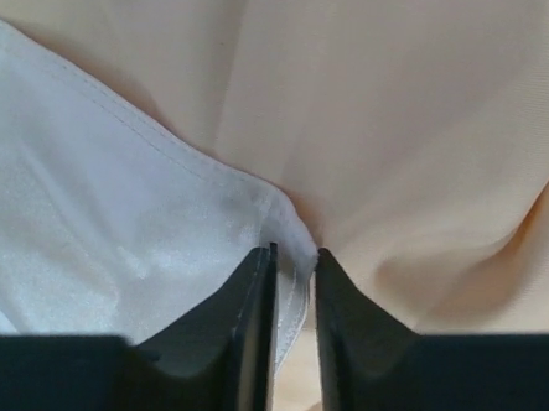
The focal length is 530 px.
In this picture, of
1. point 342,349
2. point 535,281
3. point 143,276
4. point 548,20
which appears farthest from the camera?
point 143,276

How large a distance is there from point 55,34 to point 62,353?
13.3 centimetres

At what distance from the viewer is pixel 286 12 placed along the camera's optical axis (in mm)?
136

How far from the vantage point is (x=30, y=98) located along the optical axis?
0.152m

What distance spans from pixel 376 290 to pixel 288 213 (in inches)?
1.42

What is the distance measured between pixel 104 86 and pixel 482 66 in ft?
0.336

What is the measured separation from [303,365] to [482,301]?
67 mm

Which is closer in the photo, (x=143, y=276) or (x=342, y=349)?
(x=342, y=349)

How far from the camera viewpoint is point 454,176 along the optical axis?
0.142 m

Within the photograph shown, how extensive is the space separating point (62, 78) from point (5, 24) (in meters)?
0.020

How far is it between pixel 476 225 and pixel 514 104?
35 mm

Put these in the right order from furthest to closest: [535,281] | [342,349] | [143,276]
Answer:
[143,276], [535,281], [342,349]

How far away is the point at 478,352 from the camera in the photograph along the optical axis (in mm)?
33

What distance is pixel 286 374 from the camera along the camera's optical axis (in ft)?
0.620

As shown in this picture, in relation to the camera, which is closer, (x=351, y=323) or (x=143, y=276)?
(x=351, y=323)

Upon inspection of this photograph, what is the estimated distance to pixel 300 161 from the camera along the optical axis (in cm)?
15.3

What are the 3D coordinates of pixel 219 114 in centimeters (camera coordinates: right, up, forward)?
(-1.5, 2.6, 15.0)

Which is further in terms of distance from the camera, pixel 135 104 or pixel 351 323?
pixel 135 104

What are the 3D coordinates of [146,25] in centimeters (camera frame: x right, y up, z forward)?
(-3.4, 4.8, 14.2)

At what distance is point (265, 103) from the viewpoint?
14.7cm

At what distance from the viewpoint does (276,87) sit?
144 millimetres

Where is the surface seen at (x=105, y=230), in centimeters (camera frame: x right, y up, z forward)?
(-5.1, -0.8, 16.5)

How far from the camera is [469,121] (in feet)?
0.451
